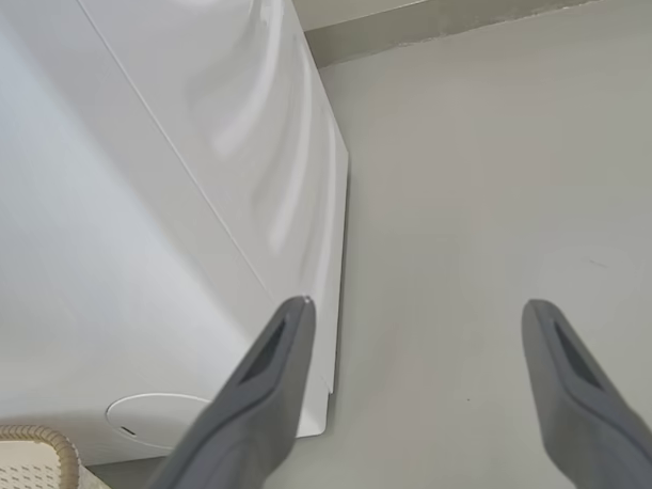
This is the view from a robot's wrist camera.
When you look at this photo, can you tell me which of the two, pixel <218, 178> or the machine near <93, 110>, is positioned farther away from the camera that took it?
Pixel <218, 178> is the more distant one.

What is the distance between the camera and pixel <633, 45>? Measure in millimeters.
The camera is 732 mm from pixel <633, 45>.

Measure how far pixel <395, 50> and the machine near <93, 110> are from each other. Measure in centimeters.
The distance is about 80.8 cm.

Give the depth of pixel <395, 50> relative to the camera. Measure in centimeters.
Estimated at 97.1 cm.

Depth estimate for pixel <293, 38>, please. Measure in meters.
Roughly 0.589 m.

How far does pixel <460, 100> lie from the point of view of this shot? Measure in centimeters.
Pixel <460, 100> sits about 78.0 cm away.

